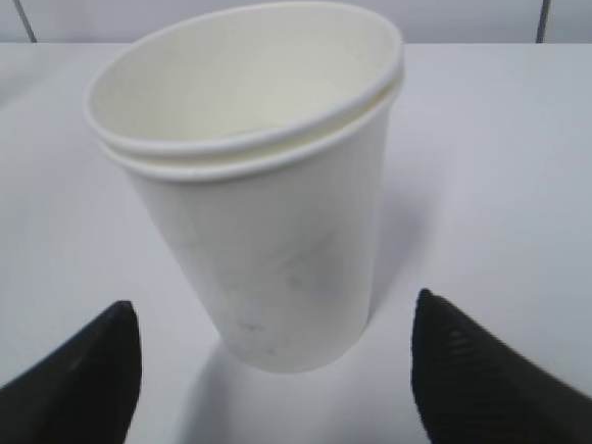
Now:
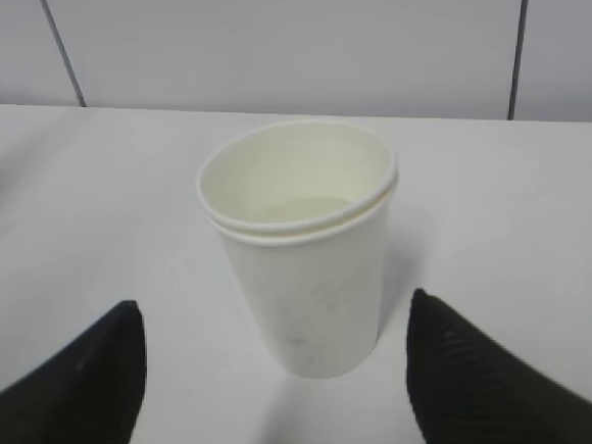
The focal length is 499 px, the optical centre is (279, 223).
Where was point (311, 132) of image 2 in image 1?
[275, 22]
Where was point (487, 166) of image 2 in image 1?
[512, 97]
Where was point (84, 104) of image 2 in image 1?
[34, 39]
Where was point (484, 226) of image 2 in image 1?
[511, 169]
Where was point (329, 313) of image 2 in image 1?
[295, 289]
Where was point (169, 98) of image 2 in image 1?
[130, 29]
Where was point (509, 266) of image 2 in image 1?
[548, 220]
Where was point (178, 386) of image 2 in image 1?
hidden
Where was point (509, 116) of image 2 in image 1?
[538, 39]
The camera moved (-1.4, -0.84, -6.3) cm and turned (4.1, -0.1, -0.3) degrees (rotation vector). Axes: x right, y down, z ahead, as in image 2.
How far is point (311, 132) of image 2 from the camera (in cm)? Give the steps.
Same point in image 1: (275, 22)
Lens distortion: small
With the camera's turn undone = (275, 22) rotated by (-4.1, 0.1, 0.3) degrees = (277, 62)
Disparity in y = 62 - 132 = -70 px
Pixels from centre = 62 - 223 = -161 px
Depth = (focal length · move down - pixels from centre · move ahead) / disparity = (499 · (-0.84) - (-161) · (-6.3)) / (-70) = (-419.16 - 1014.3) / (-70) = -1433.46 / (-70) = 20.5 cm
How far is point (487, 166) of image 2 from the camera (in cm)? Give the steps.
Same point in image 1: (512, 97)
Lens distortion: small
With the camera's turn undone = (512, 97) rotated by (-4.1, 0.1, 0.3) degrees = (510, 135)
Disparity in y = 135 - 166 = -31 px
Pixels from centre = 135 - 223 = -88 px
Depth = (focal length · move down - pixels from centre · move ahead) / disparity = (499 · (-0.84) - (-88) · (-6.3)) / (-31) = (-419.16 - 554.4) / (-31) = -973.56 / (-31) = 31.4 cm
